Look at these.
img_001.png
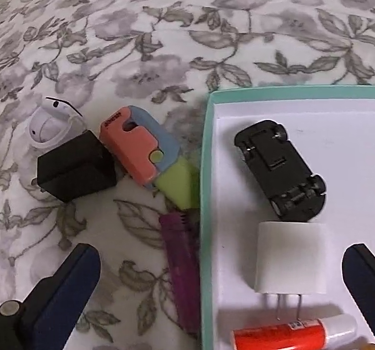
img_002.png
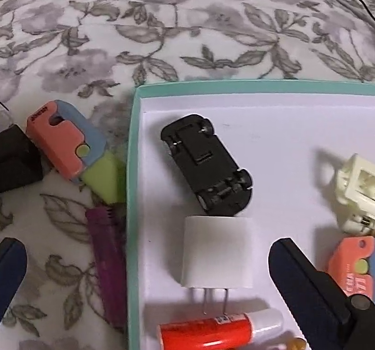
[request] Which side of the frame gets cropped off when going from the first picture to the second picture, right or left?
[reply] Left
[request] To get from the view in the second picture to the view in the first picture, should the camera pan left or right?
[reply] Left
